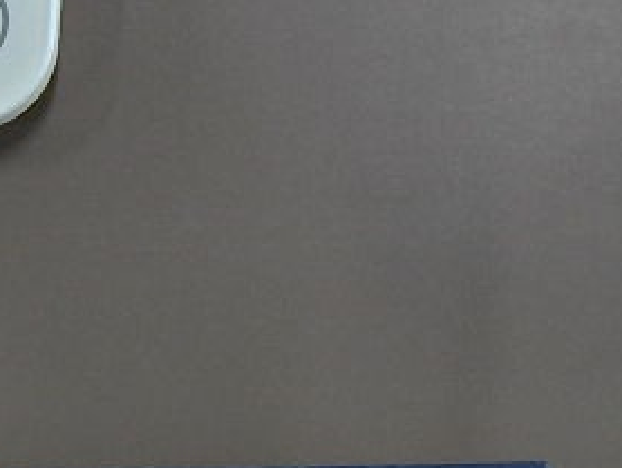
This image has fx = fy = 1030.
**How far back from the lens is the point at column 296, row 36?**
378 millimetres

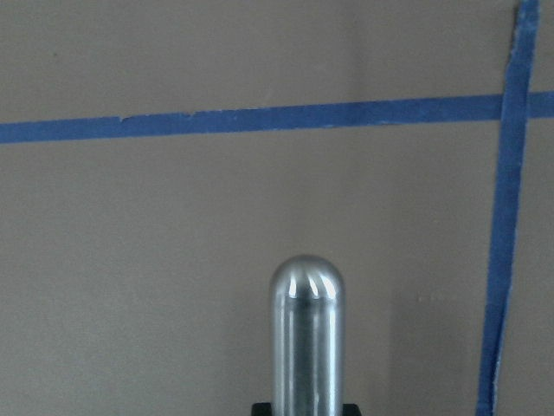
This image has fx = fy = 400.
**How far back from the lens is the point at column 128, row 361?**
219 millimetres

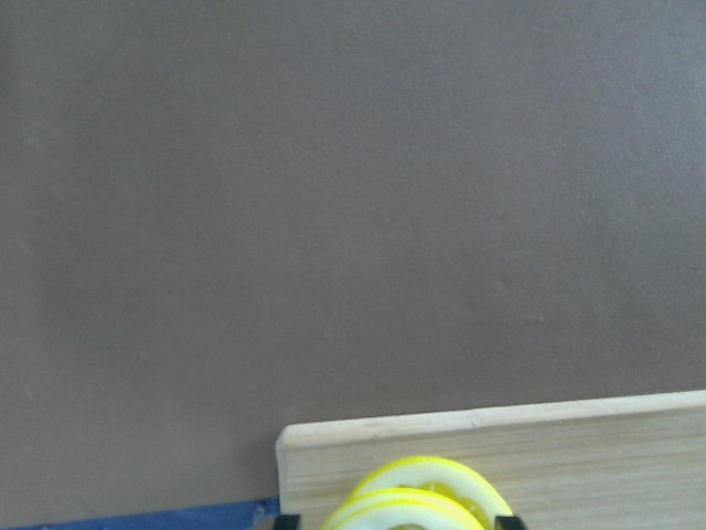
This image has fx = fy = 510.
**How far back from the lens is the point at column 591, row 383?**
184 millimetres

